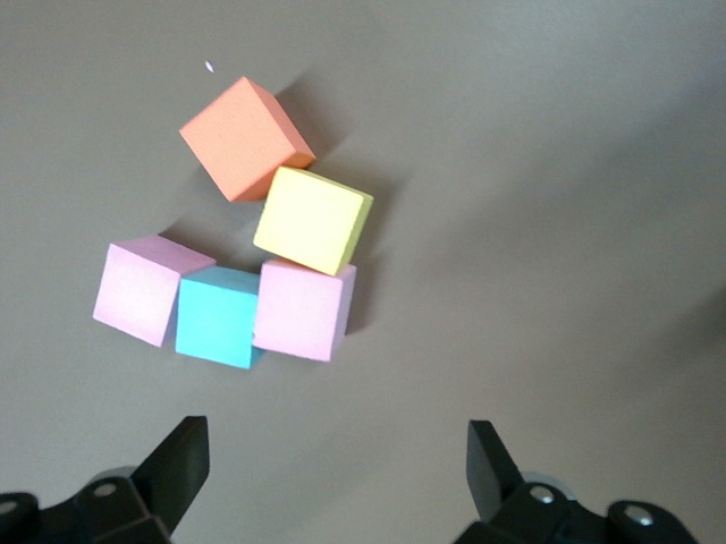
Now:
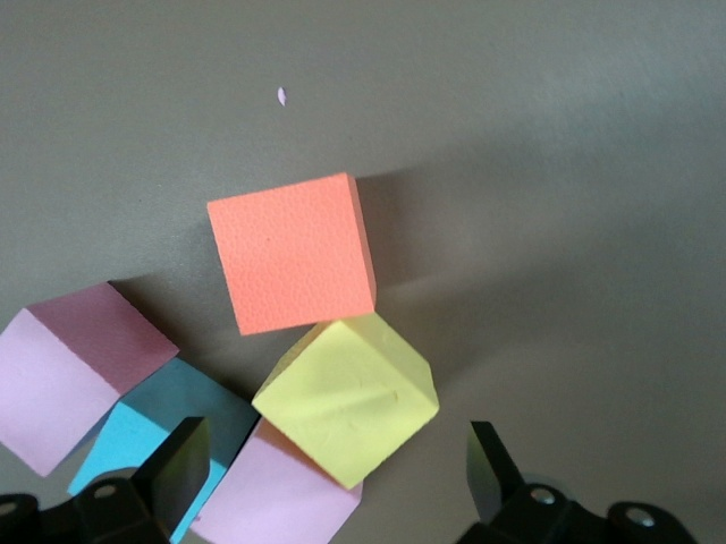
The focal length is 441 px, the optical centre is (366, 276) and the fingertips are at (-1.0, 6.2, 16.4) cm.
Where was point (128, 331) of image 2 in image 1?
[178, 252]
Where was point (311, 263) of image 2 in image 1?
[248, 138]
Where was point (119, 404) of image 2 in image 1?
[182, 280]
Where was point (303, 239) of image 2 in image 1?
[238, 126]
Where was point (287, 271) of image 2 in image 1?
[237, 149]
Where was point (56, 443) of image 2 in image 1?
[157, 322]
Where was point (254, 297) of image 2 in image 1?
[226, 174]
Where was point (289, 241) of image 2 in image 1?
[231, 131]
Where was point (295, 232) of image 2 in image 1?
[232, 124]
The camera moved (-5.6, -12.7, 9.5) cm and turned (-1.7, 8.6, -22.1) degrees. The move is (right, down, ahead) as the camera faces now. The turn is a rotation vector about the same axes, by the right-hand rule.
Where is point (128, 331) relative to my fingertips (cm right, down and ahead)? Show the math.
Same point in image 1: (178, 252)
Lens distortion: small
Corrected for the turn = (178, 252) rotated by (1.7, -8.6, 22.1) degrees = (123, 149)
Disparity in y = 149 − 331 = -182 px
Pixels from centre = 149 − 276 = -127 px
Depth = (focal length × move down − pixels from centre × move ahead) / disparity = (441 × (-12.7) − (-127) × 9.5) / (-182) = (-5600.7 − (-1206.5)) / (-182) = -4394.2 / (-182) = 24.1 cm
Right of the camera = (x − centre x) × depth / focal length = (128 − 366) × 24.1 / 441 = -13.0 cm
Down from the camera = (y − centre y) × depth / focal length = (331 − 276) × 24.1 / 441 = 3.0 cm
Offset = (right, down, depth) − fingertips = (-13.0, 3.0, 24.1) − (-1.0, 6.2, 16.4) = (-12.0, -3.2, 7.7) cm
If I closed now, would that point be between the fingertips? no
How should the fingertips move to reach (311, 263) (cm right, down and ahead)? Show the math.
Same point in image 1: (248, 138)
Lens distortion: small
Corrected for the turn = (248, 138) rotated by (1.7, -8.6, 22.1) degrees = (242, 68)
Disparity in y = 68 − 263 = -195 px
Pixels from centre = 68 − 276 = -208 px
Depth = (focal length × move down − pixels from centre × move ahead) / disparity = (441 × (-12.7) − (-208) × 9.5) / (-195) = (-5600.7 − (-1976)) / (-195) = -3624.7 / (-195) = 18.6 cm
Right of the camera = (x − centre x) × depth / focal length = (311 − 366) × 18.6 / 441 = -2.3 cm
Down from the camera = (y − centre y) × depth / focal length = (263 − 276) × 18.6 / 441 = -0.5 cm
Offset = (right, down, depth) − fingertips = (-2.3, -0.5, 18.6) − (-1.0, 6.2, 16.4) = (-1.3, -6.7, 2.2) cm
If I closed now, would that point be between the fingertips? no
